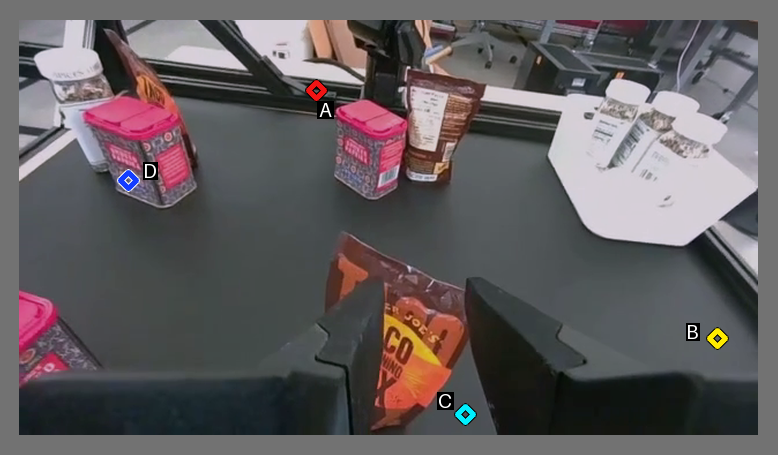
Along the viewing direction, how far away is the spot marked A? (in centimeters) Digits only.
52.6

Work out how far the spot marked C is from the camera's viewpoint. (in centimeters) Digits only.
24.9

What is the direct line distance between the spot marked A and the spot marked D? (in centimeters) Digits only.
27.2

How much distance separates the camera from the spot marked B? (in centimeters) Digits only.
32.3

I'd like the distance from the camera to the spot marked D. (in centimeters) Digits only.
34.8

